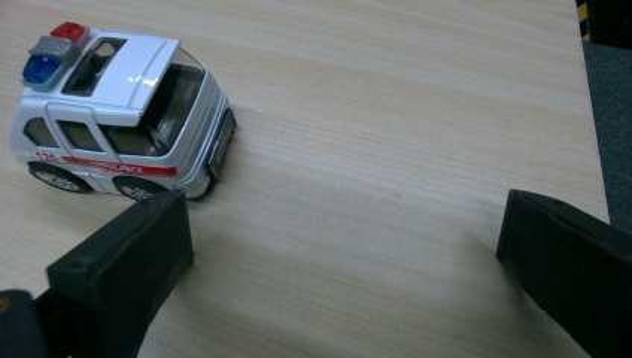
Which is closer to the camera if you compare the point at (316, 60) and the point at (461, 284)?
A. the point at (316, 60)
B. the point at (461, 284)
B
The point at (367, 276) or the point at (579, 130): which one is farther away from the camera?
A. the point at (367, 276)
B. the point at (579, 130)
B
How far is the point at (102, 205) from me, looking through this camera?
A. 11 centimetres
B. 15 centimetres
A
